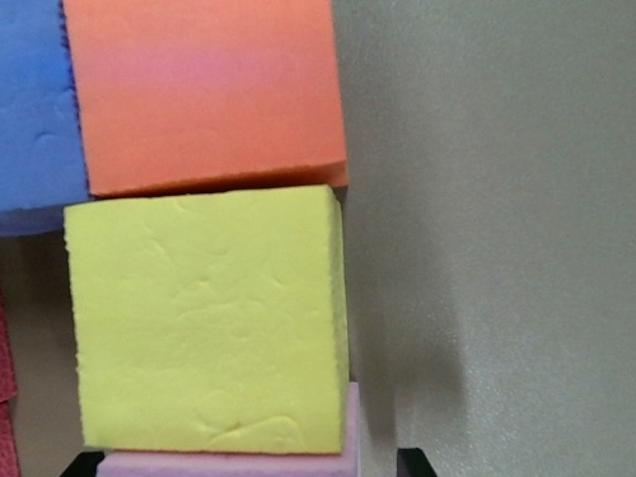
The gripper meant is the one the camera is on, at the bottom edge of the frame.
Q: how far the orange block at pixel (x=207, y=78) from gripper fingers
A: 11.8 cm from the fingertips.
